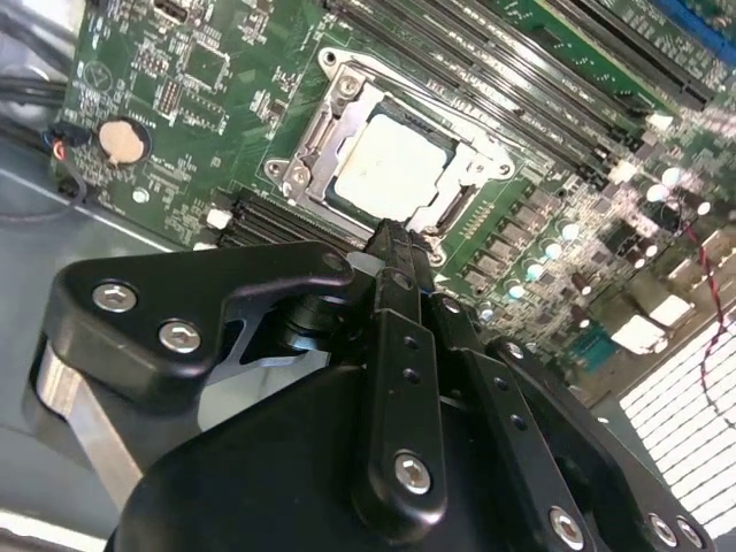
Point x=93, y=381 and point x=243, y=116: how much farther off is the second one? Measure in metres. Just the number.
0.141
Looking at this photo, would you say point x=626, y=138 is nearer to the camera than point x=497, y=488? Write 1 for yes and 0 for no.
0
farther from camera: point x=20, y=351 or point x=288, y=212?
point x=288, y=212
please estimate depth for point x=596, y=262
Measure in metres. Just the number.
0.241
